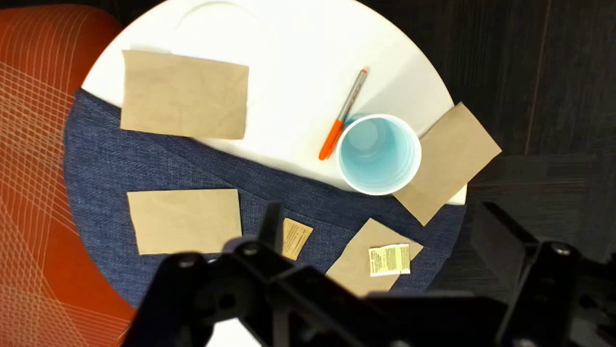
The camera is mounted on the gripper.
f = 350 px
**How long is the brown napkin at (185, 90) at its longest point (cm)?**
16.3 centimetres

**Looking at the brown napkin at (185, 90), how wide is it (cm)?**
10.7 centimetres

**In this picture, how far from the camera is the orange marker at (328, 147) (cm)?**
51.9 centimetres

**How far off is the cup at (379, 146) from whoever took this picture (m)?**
0.525 metres

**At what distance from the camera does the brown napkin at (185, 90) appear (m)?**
0.483 metres

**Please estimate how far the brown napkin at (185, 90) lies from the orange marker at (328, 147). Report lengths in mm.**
215 millimetres

